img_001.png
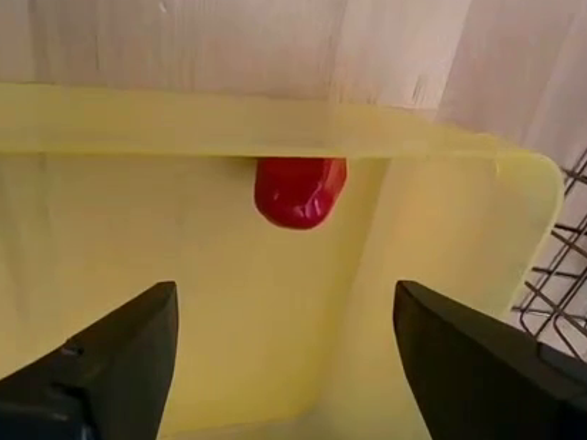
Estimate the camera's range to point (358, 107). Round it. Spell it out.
Eighteen centimetres.
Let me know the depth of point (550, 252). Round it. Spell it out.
Twenty-six centimetres.
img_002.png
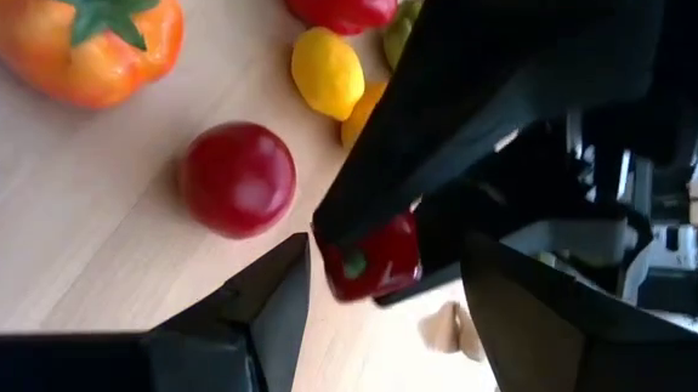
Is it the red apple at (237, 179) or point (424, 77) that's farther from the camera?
The red apple at (237, 179).
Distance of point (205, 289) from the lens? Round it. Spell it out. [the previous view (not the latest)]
Nineteen centimetres.
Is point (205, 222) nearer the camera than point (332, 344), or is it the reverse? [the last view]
Point (205, 222).
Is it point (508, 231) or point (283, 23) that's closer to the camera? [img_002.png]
Point (508, 231).
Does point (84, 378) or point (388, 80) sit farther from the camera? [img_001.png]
Point (388, 80).
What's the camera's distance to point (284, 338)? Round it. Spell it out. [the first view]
Twenty-two centimetres.
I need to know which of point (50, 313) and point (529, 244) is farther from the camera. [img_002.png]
Point (50, 313).
